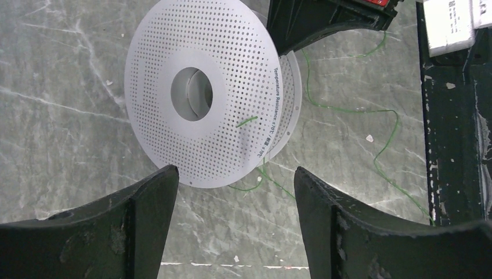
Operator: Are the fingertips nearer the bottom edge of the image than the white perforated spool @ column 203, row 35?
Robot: yes
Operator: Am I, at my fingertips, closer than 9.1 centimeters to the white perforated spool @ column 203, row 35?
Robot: no
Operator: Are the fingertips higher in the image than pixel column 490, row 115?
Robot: no
